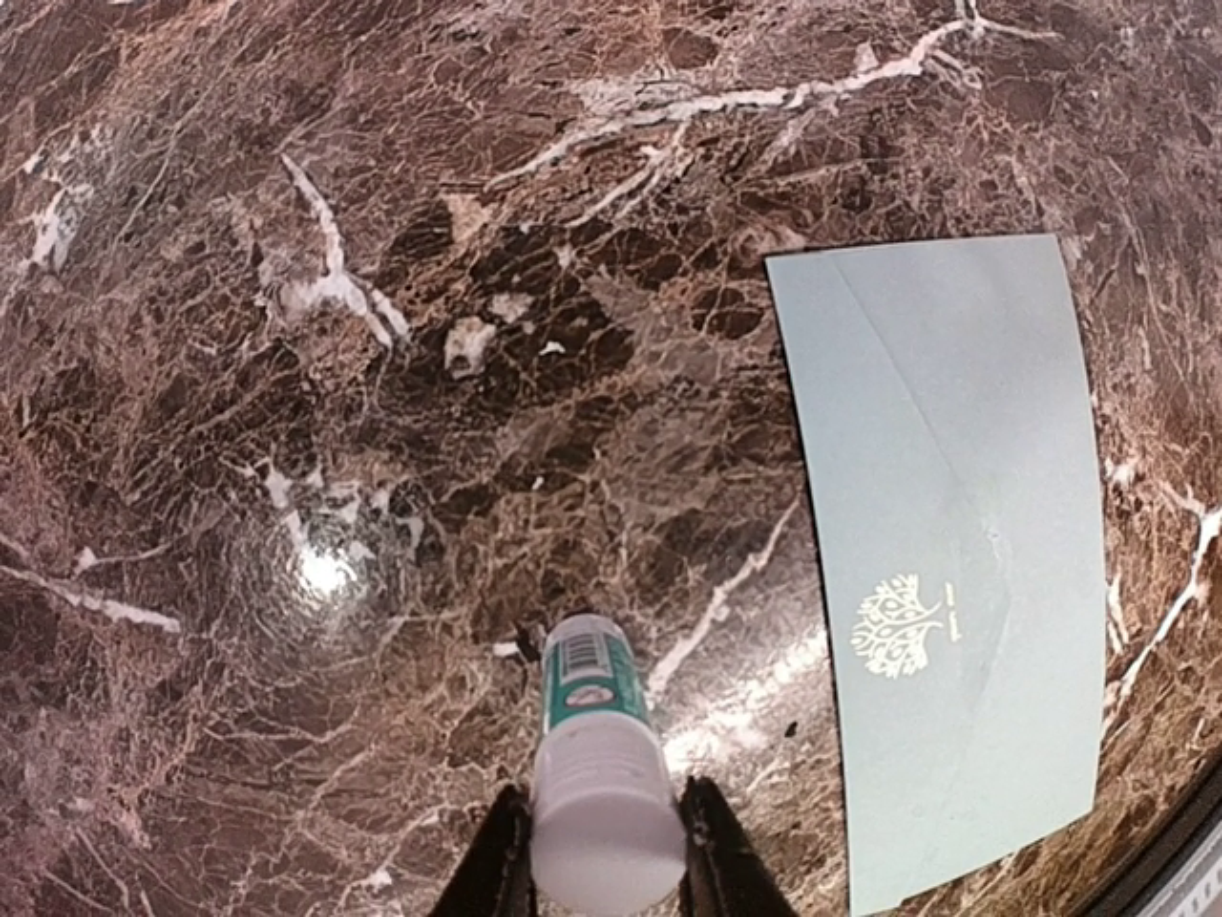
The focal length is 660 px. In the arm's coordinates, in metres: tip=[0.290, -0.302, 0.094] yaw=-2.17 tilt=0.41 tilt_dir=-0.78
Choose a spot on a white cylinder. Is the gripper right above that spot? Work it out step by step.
White cylinder: pixel (608, 839)
Spot straight below the gripper: (610, 809)
Offset right in the picture ≈ -0.002 m
Offset up in the picture ≈ 0.002 m
Picture right, in the arm's axes = (cos(yaw), sin(yaw)) = (cos(-2.17), sin(-2.17)) = (-0.564, -0.826)
Picture up, in the arm's axes = (-sin(yaw), cos(yaw)) = (0.826, -0.564)
Move = offset right × picture right + offset up × picture up = -0.002 × (-0.564, -0.826) + 0.002 × (0.826, -0.564) = (0.003, 0.001) m
Goal = tip + move = (0.290, -0.302) + (0.003, 0.001) = (0.293, -0.301) m
Distance to move = √(0.003² + 0.001²) = 0.003 m
Lined up (within 0.02 m)? 0.003 < 0.02, so yes
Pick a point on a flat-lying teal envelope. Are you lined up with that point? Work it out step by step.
Flat-lying teal envelope: pixel (930, 352)
Spot straight below the gripper: (610, 809)
Offset right in the picture ≈ 0.100 m
Offset up in the picture ≈ 0.082 m
Picture right, in the arm's axes = (cos(yaw), sin(yaw)) = (cos(-2.17), sin(-2.17)) = (-0.564, -0.826)
Picture up, in the arm's axes = (-sin(yaw), cos(yaw)) = (0.826, -0.564)
Move = offset right × picture right + offset up × picture up = 0.100 × (-0.564, -0.826) + 0.082 × (0.826, -0.564) = (0.011, -0.129) m
Goal = tip + move = (0.290, -0.302) + (0.011, -0.129) = (0.301, -0.431) m
Distance to move = √(0.011² + (-0.129)²) = 0.129 m
Lined up (within 0.02 m)? 0.129 ≥ 0.02, so no
